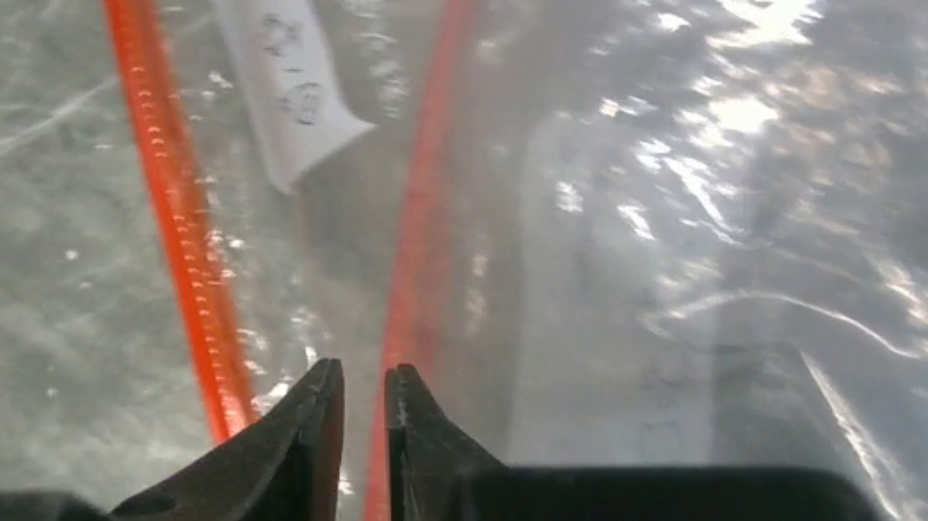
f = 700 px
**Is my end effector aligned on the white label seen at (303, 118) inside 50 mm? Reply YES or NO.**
YES

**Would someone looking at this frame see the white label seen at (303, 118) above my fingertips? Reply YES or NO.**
YES

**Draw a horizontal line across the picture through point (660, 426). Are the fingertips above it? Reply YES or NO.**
YES

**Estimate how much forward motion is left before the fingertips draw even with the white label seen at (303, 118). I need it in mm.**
98 mm

